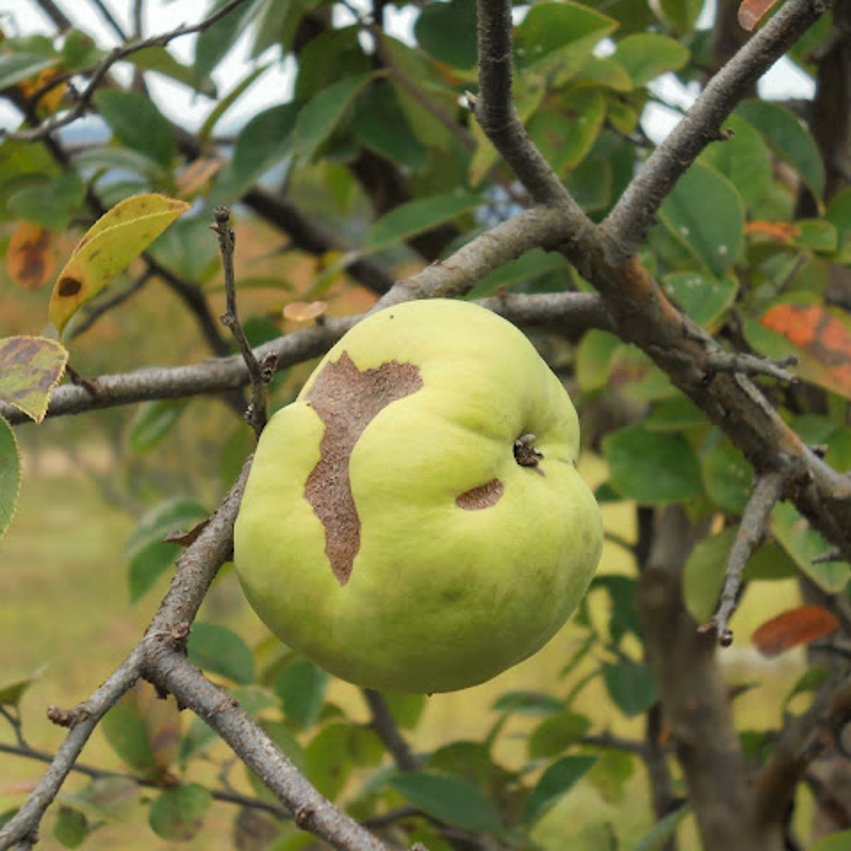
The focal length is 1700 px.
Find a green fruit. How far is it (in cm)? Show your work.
Location: (419, 504)
Edges: (362, 685), (483, 309)
Size in the image = sqrt((483 - 362)**2 + (685 - 309)**2) = 395 px
Actual size ~ 9.8 cm
Depth = focal length * actual size / size in the image = 1700 * 9.8 / 395 = 42.2 cm
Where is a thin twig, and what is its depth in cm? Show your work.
Location: (236, 325)
Edges: (218, 208), (261, 435)
Size in the image = sqrt((261 - 218)**2 + (435 - 208)**2) = 231 px
Actual size ~ 5.7 cm
Depth = focal length * actual size / size in the image = 1700 * 5.7 / 231 = 41.9 cm
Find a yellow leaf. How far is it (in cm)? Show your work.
Location: (110, 250)
Edges: (50, 321), (163, 195)
Size in the image = sqrt((163 - 50)**2 + (321 - 195)**2) = 169 px
Actual size ~ 4.5 cm
Depth = focal length * actual size / size in the image = 1700 * 4.5 / 169 = 45.3 cm
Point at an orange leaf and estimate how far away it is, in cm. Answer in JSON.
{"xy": [821, 344], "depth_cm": 70.3}
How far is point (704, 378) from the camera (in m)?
0.54
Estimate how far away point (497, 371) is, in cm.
43.7
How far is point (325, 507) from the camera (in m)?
0.43
